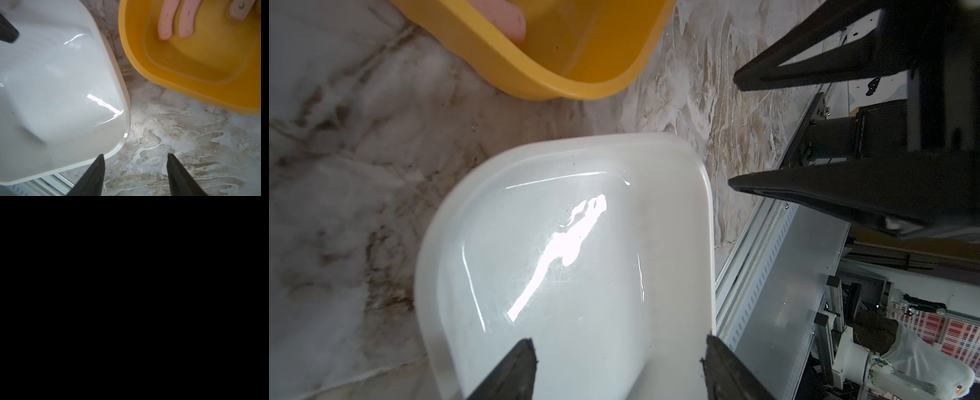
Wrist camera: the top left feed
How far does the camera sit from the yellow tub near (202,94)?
9.2 centimetres

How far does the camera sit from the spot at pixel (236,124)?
15.1 centimetres

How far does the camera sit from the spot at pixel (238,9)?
11.4 centimetres

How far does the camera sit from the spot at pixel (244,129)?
15.0 centimetres

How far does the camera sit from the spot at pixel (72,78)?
18.1 centimetres

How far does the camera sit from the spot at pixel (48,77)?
18.7 centimetres

